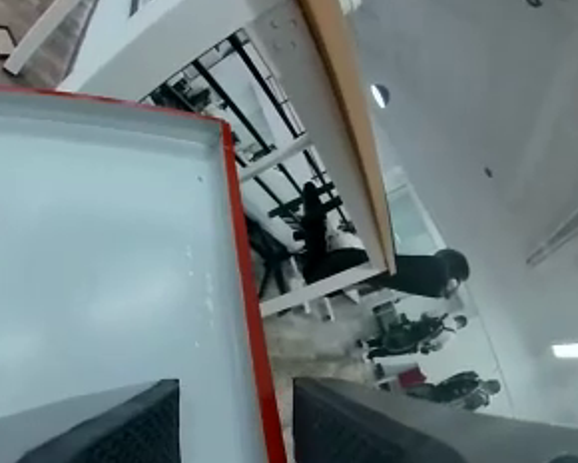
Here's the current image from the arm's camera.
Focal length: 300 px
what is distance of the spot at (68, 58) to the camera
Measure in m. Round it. Around 0.94 m
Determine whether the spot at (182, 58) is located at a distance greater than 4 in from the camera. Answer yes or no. Yes
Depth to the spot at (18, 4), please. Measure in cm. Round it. Around 73 cm
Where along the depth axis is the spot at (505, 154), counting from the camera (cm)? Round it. Around 414 cm
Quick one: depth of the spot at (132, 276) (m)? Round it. Around 0.10 m
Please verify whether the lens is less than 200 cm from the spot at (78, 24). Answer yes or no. Yes
